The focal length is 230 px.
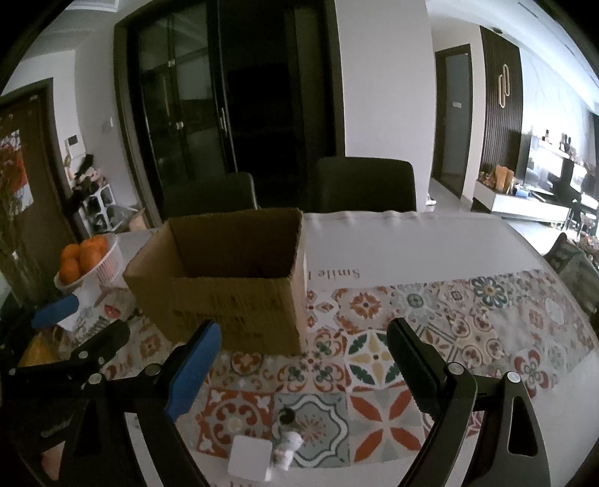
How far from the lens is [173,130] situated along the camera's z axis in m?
1.27

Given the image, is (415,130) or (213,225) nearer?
(213,225)

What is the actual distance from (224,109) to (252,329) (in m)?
1.46

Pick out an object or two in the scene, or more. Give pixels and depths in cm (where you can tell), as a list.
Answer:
- brown cardboard box (232, 300): 23.2 cm
- table (430, 240): 49.9 cm
- small white square block (249, 457)

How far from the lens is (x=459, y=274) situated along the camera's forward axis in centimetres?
39.5

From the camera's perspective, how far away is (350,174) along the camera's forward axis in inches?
29.66

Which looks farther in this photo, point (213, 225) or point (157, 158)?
point (157, 158)

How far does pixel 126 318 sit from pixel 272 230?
0.35 m

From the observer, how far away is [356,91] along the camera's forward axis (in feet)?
3.41

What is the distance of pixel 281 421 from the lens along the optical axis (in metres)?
0.22

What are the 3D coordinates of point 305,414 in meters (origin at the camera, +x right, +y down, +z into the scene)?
(0.003, 0.188, 0.233)

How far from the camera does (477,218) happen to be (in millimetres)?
574

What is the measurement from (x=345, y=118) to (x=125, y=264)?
1281 mm

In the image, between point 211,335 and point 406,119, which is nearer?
point 211,335

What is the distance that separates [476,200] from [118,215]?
3.57m

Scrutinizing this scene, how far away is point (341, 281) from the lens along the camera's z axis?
415mm

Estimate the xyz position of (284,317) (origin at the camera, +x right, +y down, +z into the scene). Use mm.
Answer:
(-20, 64, 243)

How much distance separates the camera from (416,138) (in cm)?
118.8
